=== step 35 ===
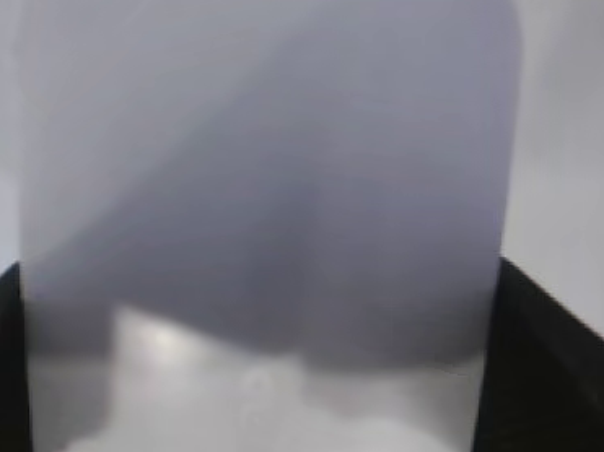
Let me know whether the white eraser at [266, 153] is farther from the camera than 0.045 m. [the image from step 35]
Yep.
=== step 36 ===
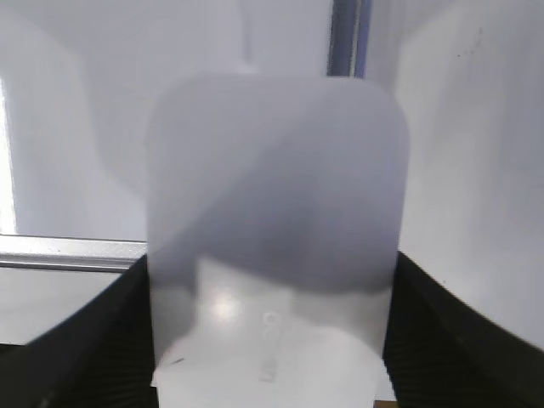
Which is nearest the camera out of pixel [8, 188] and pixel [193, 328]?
pixel [193, 328]
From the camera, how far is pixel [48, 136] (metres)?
0.224
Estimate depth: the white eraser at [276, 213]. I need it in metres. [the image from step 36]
0.097
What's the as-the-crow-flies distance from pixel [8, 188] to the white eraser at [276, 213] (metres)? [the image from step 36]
0.198
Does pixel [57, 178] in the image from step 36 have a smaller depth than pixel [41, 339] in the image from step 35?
Nope.
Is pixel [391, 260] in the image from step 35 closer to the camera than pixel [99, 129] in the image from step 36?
Yep.
